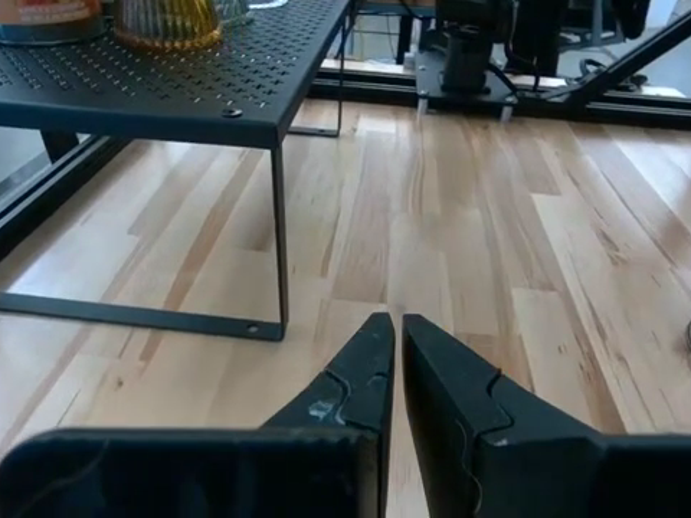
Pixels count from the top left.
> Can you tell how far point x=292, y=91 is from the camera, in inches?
9.4 inches
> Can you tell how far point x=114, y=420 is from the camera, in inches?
9.5 inches
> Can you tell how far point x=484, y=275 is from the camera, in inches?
13.6 inches
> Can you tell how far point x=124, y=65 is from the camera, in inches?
10.3 inches
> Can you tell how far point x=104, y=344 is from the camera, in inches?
11.0 inches
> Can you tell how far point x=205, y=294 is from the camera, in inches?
12.6 inches
